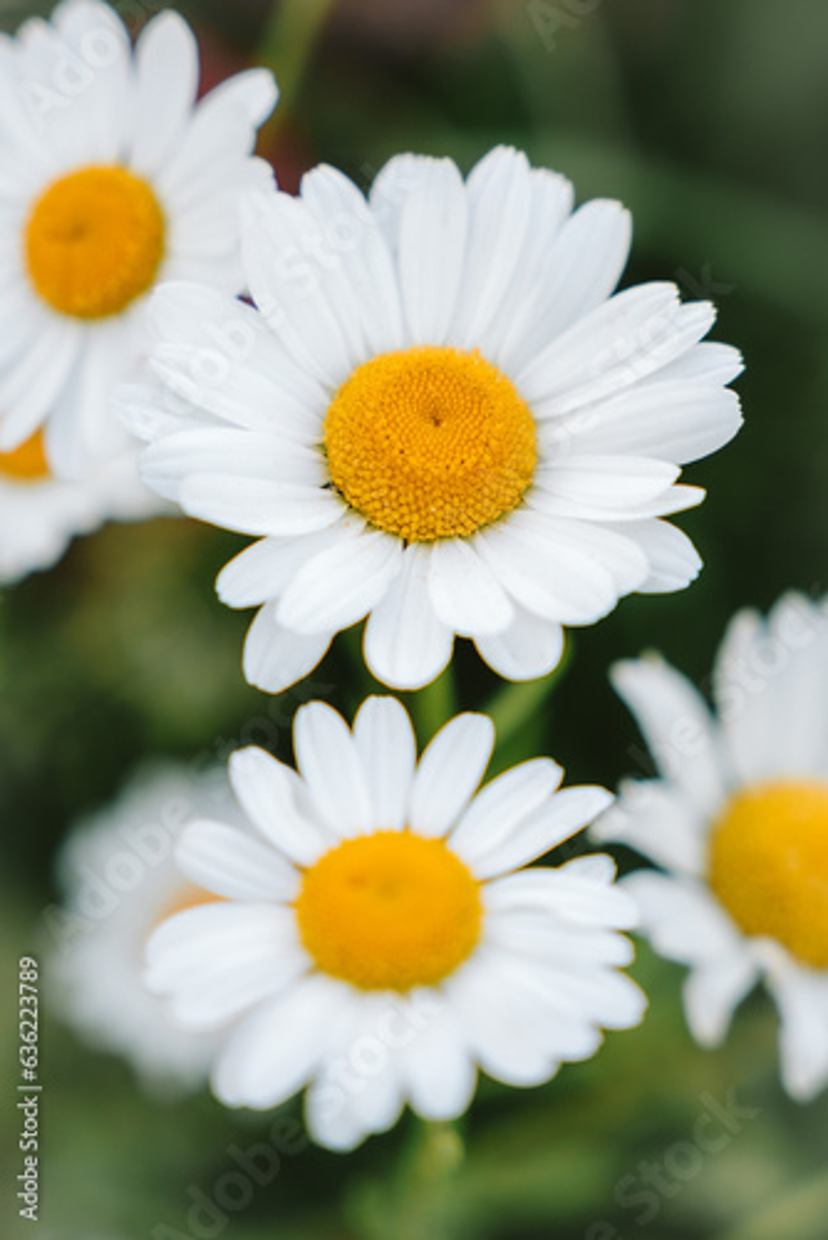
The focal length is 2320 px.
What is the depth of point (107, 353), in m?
0.198
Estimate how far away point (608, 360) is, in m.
0.173
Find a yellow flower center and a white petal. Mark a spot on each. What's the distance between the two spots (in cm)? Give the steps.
Yellow flower center: pixel (430, 442), depth ≈ 17.1 cm
White petal: pixel (494, 244), depth ≈ 17.7 cm
Difference across the image ≈ 1.6 cm
Depth difference = 17.7 − 17.1 = 0.6 cm
Total distance = √(difference across the image² + depth difference²) = √(1.6² + 0.6²) = 1.7 cm
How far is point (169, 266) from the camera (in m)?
0.195
